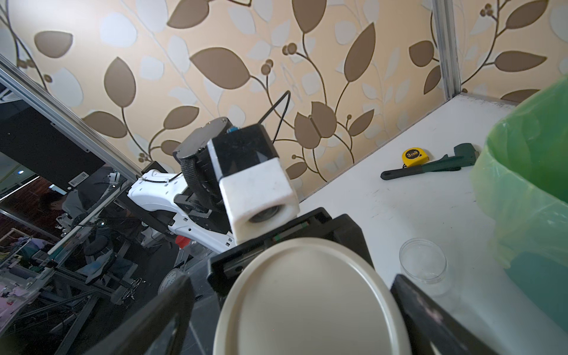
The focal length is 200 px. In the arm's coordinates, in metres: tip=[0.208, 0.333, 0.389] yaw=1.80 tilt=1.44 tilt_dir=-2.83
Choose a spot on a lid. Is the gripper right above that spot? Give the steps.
Lid: at (307, 301)
Going straight down, the gripper lands at: (290, 288)
Error right in the picture ≈ 0.007 m
Error up in the picture ≈ -0.006 m
Picture right, in the arm's axes = (cos(yaw), sin(yaw)) = (cos(1.80), sin(1.80)) = (-0.227, 0.974)
Picture up, in the arm's axes = (-sin(yaw), cos(yaw)) = (-0.974, -0.227)
Move = error right · picture right + error up · picture up = 0.007 · (-0.227, 0.974) + (-0.006) · (-0.974, -0.227) = (0.004, 0.008) m
New position = tip + move = (0.208, 0.333) + (0.004, 0.008) = (0.212, 0.341) m
Distance to move = √(0.004² + 0.008²) = 0.009 m
Lined up (within 0.02 m)? 0.009 < 0.02, so yes
